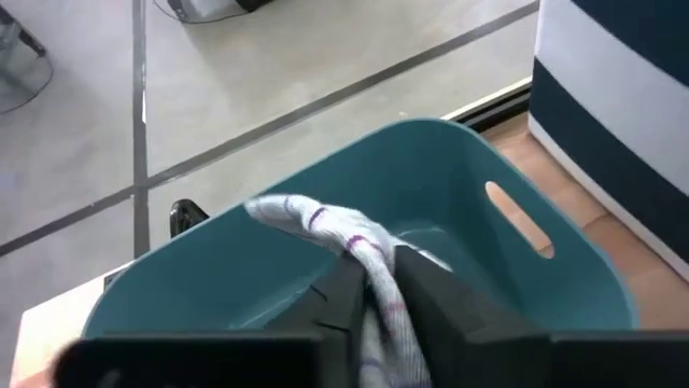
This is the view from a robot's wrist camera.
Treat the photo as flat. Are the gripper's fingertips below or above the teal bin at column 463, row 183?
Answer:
Below.
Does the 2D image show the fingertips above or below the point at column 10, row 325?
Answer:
Above.
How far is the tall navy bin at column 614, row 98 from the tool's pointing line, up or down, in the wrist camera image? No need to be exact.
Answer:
39 millimetres up.
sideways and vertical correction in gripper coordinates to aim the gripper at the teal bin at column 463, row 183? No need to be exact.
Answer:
78 millimetres right, 26 millimetres down.
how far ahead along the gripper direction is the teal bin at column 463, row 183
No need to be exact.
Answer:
~158 millimetres.
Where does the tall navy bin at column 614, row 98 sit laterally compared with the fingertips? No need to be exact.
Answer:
167 millimetres right.
